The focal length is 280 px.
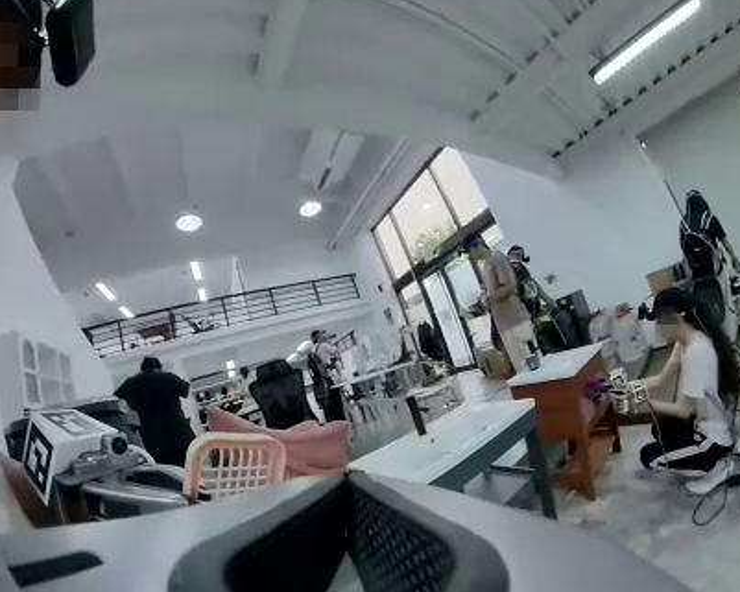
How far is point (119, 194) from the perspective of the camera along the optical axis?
4.383 metres

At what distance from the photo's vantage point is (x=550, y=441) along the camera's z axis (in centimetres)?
131.9

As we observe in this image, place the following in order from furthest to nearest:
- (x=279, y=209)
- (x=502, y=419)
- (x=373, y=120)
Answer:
(x=279, y=209) > (x=373, y=120) > (x=502, y=419)

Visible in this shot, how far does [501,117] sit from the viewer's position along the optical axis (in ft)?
7.363

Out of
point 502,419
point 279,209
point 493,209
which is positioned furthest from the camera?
point 279,209

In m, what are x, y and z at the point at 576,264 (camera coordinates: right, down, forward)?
(2.922, -0.512, 3.531)

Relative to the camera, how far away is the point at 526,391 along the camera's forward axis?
1.455 m

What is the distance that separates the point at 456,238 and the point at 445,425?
493.0 centimetres

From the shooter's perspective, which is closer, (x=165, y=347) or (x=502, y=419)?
(x=502, y=419)

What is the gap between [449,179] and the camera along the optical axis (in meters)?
5.537

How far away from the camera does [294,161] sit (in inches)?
228.03

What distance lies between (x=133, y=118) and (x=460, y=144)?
2.407 meters

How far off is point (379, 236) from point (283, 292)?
9.808 feet

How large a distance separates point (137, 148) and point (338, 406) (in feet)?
18.438

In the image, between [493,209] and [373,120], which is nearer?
[373,120]

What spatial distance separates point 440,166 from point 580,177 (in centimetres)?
294.1

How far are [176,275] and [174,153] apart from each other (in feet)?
10.324

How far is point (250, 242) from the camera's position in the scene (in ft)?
23.195

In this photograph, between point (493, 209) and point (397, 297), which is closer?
point (493, 209)

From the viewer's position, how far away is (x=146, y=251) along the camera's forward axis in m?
5.515

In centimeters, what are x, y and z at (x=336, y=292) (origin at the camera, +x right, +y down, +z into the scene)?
(-93.4, -11.1, 784.2)

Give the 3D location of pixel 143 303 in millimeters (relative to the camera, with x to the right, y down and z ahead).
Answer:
(-5836, 29, 5946)

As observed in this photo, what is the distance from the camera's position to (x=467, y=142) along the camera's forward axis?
2.387 metres
